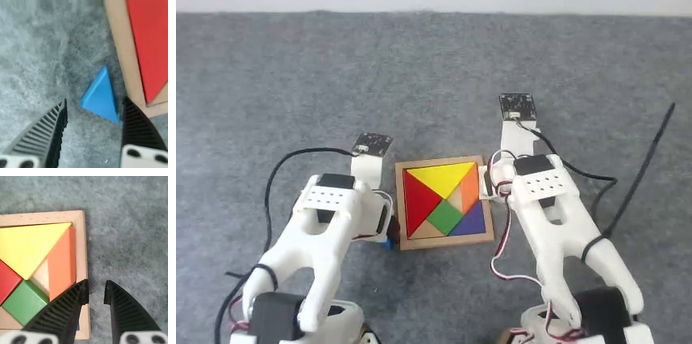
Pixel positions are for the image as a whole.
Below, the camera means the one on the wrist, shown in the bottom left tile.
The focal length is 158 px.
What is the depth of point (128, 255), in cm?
15.1
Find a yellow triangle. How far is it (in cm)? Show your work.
Pixel: (25, 244)
Opposite edges: (28, 225), (31, 275)
Span in pixels = √((31 - 28)² + (275 - 225)²) = 50 px
Actual span ≈ 4.7 cm
Distance = focal length · actual span / span in pixels = 158 · 4.7 / 50 = 14.9 cm
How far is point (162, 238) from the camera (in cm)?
14.6
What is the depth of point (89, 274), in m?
0.157
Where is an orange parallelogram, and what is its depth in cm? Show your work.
Pixel: (61, 264)
Opposite edges: (47, 263), (75, 263)
Span in pixels = 75 - 47 = 28 px
Actual span ≈ 2.6 cm
Distance = focal length · actual span / span in pixels = 158 · 2.6 / 28 = 14.7 cm
